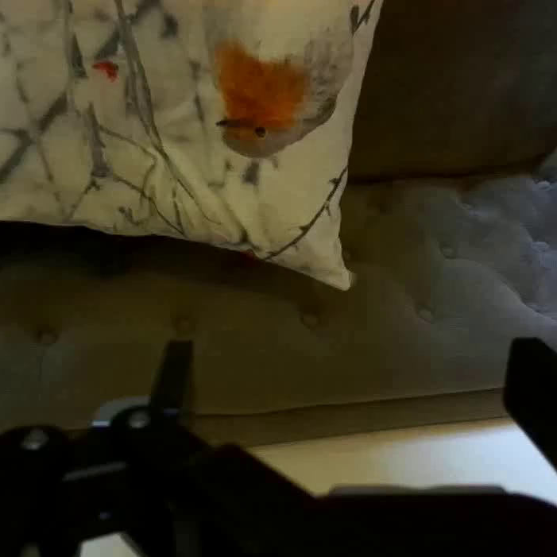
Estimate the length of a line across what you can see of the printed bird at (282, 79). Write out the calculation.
Actual size ≈ 12.7 cm
Edge pixels: (214, 79), (346, 79)
Size in pixels = 346 - 214 = 132 px
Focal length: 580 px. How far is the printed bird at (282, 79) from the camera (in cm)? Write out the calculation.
Depth = focal length * actual size / size in pixels = 580 * 12.7 / 132 = 55.8 cm
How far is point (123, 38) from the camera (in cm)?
49.2
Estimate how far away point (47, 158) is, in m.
0.53
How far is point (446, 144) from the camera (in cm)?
88.1
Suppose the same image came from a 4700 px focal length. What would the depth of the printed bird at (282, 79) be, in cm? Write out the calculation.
Depth = focal length * actual size / size in pixels = 4700 * 12.7 / 132 = 452.2 cm
